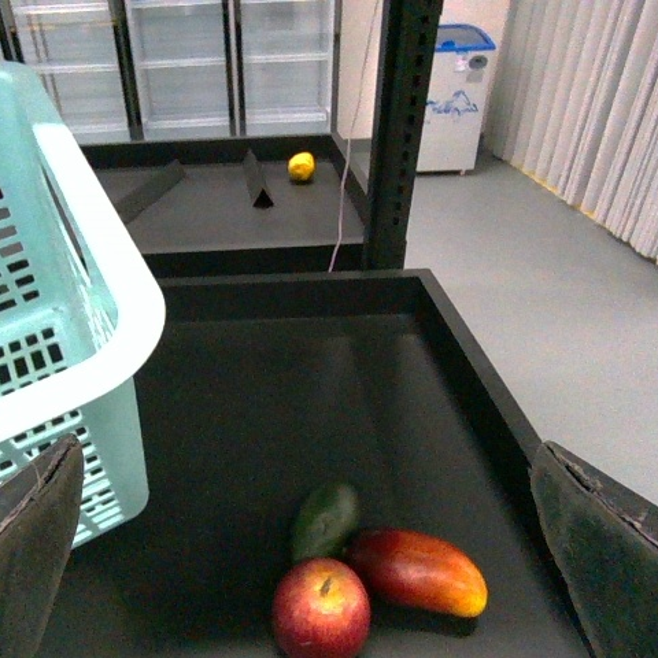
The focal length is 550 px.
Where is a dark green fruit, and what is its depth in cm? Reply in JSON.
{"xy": [326, 520], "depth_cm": 50.3}
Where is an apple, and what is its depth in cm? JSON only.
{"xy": [321, 609], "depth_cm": 41.6}
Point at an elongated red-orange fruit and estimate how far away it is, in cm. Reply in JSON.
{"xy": [409, 568], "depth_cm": 46.0}
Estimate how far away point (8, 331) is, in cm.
42.3
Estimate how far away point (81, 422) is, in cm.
23.7
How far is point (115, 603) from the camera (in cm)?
49.0
